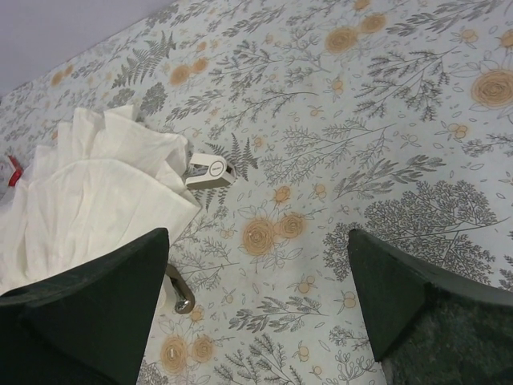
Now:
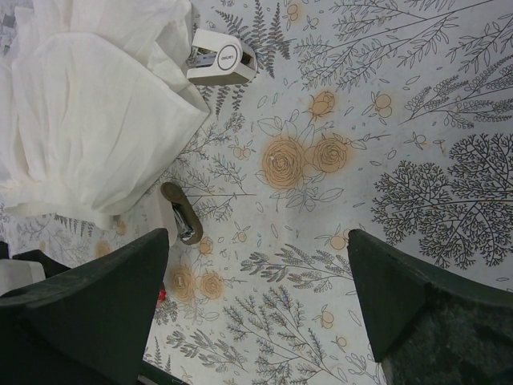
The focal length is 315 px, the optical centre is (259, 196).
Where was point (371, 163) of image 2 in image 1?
[318, 227]
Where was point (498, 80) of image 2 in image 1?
[380, 171]
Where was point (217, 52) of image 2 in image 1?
[209, 166]
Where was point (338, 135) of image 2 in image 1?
[295, 212]
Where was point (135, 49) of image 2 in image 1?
[145, 167]
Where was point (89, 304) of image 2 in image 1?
on the gripper
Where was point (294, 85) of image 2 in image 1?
[262, 184]
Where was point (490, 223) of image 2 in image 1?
hidden
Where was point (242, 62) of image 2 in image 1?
[226, 171]
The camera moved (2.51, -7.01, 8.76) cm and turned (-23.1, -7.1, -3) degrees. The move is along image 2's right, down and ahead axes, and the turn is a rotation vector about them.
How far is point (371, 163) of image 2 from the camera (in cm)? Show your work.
Match in image 1: (318, 227)
Lens distortion: small
With the camera's turn undone = (318, 227) rotated by (23.1, 7.1, 3) degrees = (365, 100)
Shift in y = 100 - 163 = -63 px
Pixels from centre = 100 - 196 = -96 px
Depth = (focal length × move down - pixels from centre × move ahead) / shift = (315 × (-7.01) - (-96) × 8.76) / (-63) = (-2208.15 - (-840.96)) / (-63) = -1367.19 / (-63) = 21.7 cm
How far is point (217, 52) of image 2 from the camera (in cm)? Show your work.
Match in image 1: (209, 166)
Lens distortion: small
With the camera's turn undone = (209, 166) rotated by (23.1, 7.1, 3) degrees = (250, 24)
Shift in x = 250 - 217 = 33 px
Pixels from centre = 250 - 259 = -9 px
Depth = (focal length × move right - pixels from centre × move ahead) / shift = (315 × 2.51 - (-9) × 8.76) / 33 = (790.65 - (-78.84)) / 33 = 869.49 / 33 = 26.3 cm
